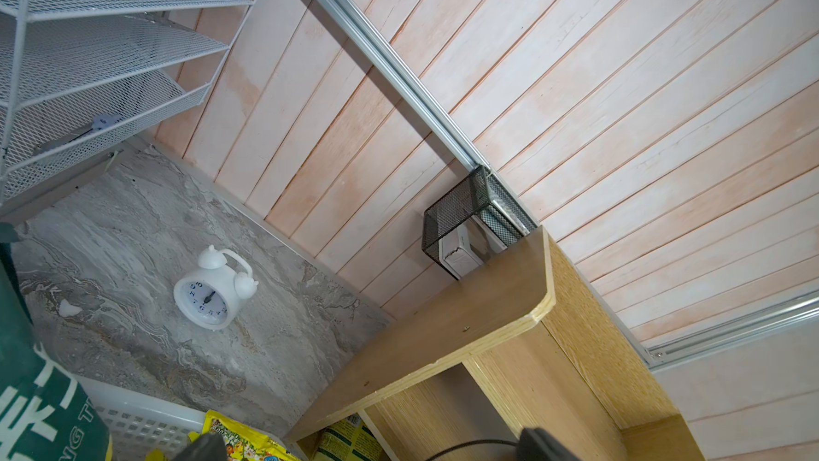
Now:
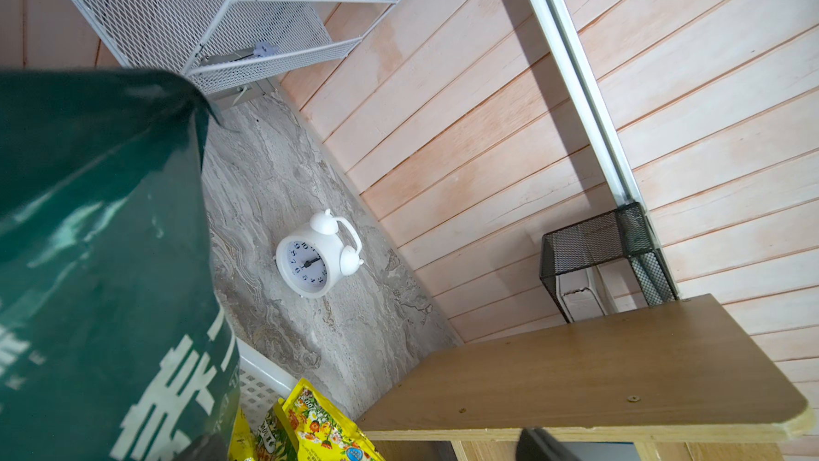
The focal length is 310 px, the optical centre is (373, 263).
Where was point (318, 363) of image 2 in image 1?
[244, 386]
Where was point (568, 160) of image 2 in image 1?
[425, 143]
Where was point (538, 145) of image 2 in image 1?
[398, 137]
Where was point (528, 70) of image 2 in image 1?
[365, 77]
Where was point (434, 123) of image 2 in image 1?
[306, 140]
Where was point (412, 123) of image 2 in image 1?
[287, 144]
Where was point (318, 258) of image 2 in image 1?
[213, 292]
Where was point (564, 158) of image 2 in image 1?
[421, 143]
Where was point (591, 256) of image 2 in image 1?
[454, 220]
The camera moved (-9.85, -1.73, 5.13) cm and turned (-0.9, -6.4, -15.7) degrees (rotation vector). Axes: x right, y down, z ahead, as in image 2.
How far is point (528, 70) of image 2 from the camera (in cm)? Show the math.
Same point in image 1: (365, 77)
Lens distortion: small, but non-square pixels can throw off triangulation
Estimated depth ≈ 43.6 cm
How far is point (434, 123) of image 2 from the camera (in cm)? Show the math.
Same point in image 1: (306, 140)
Lens distortion: small, but non-square pixels can throw off triangulation
Estimated depth ≈ 51.3 cm
